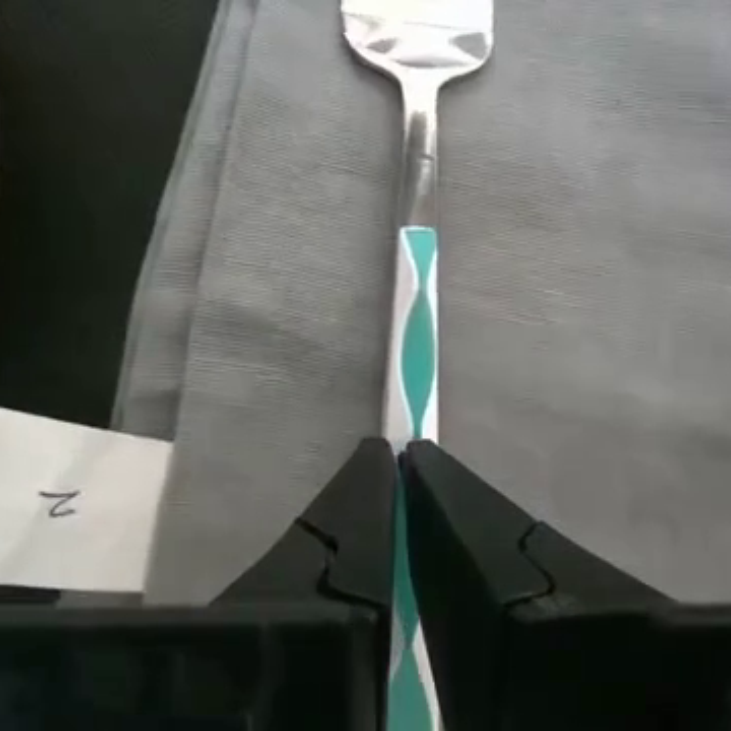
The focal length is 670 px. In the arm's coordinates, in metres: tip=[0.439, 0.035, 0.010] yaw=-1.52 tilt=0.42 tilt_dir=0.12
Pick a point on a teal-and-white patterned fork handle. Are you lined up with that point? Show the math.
Teal-and-white patterned fork handle: at (415, 331)
Spot straight below the gripper: (409, 468)
Error right in the picture ≈ 0.000 m
Error up in the picture ≈ 0.023 m
Picture right, in the arm's axes = (cos(yaw), sin(yaw)) = (cos(-1.52), sin(-1.52)) = (0.051, -0.999)
Picture up, in the arm's axes = (-sin(yaw), cos(yaw)) = (0.999, 0.051)
Move = error right * picture right + error up * picture up = 0.000 * (0.051, -0.999) + 0.023 * (0.999, 0.051) = (0.023, 0.001) m
Goal = tip + move = (0.439, 0.035) + (0.023, 0.001) = (0.462, 0.036) m
Distance to move = sqrt(0.023^2 + 0.001^2) = 0.023 m
Lined up (within 0.02 m)? 0.023 >= 0.02, so no
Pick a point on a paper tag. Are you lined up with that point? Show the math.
Paper tag: at (31, 490)
Spot straight below the gripper: (409, 468)
Error right in the picture ≈ -0.056 m
Error up in the picture ≈ -0.001 m
Picture right, in the arm's axes = (cos(yaw), sin(yaw)) = (cos(-1.52), sin(-1.52)) = (0.051, -0.999)
Picture up, in the arm's axes = (-sin(yaw), cos(yaw)) = (0.999, 0.051)
Move = error right * picture right + error up * picture up = -0.056 * (0.051, -0.999) + (-0.001) * (0.999, 0.051) = (-0.004, 0.056) m
Goal = tip + move = (0.439, 0.035) + (-0.004, 0.056) = (0.435, 0.091) m
Distance to move = sqrt((-0.004)^2 + 0.056^2) = 0.056 m
Lined up (within 0.02 m)? 0.056 >= 0.02, so no
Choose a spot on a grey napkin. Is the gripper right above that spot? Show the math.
Grey napkin: at (640, 143)
Spot straight below the gripper: (409, 468)
Error right in the picture ≈ 0.043 m
Error up in the picture ≈ 0.060 m
Picture right, in the arm's axes = (cos(yaw), sin(yaw)) = (cos(-1.52), sin(-1.52)) = (0.051, -0.999)
Picture up, in the arm's axes = (-sin(yaw), cos(yaw)) = (0.999, 0.051)
Move = error right * picture right + error up * picture up = 0.043 * (0.051, -0.999) + 0.060 * (0.999, 0.051) = (0.062, -0.040) m
Goal = tip + move = (0.439, 0.035) + (0.062, -0.040) = (0.501, -0.005) m
Distance to move = sqrt(0.062^2 + (-0.040)^2) = 0.074 m
Lined up (within 0.02 m)? 0.074 >= 0.02, so no
